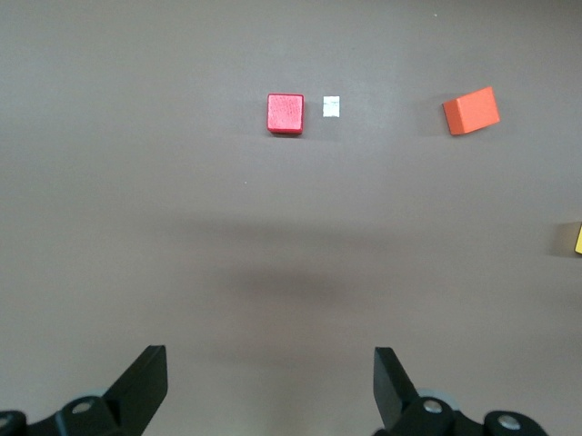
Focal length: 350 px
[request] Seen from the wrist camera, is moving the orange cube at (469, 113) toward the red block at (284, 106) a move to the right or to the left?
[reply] Left.
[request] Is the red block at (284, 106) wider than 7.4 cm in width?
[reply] Nope.
